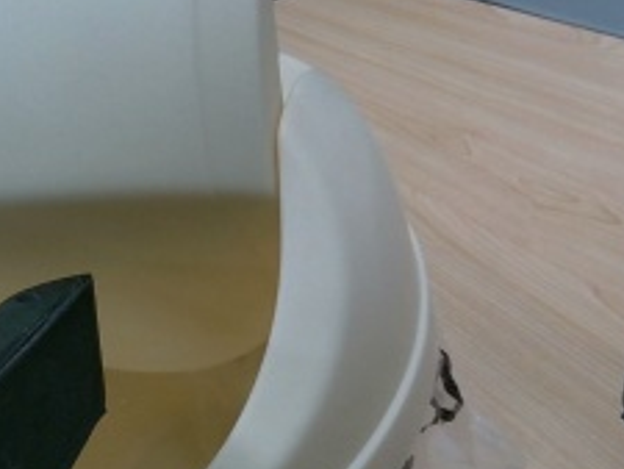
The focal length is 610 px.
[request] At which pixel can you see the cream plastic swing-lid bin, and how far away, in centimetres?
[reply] (334,387), 8.9 cm
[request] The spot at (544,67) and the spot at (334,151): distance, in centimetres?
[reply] 40.9 cm
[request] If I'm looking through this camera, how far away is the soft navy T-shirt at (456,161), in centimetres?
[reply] not in the image
